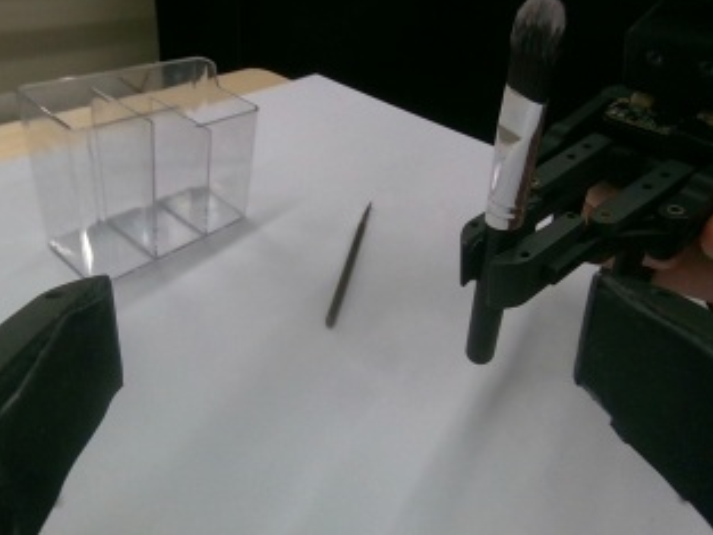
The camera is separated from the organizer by 255 mm.
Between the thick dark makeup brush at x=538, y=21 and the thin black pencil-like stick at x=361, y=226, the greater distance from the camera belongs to the thin black pencil-like stick.
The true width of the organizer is 129 mm.
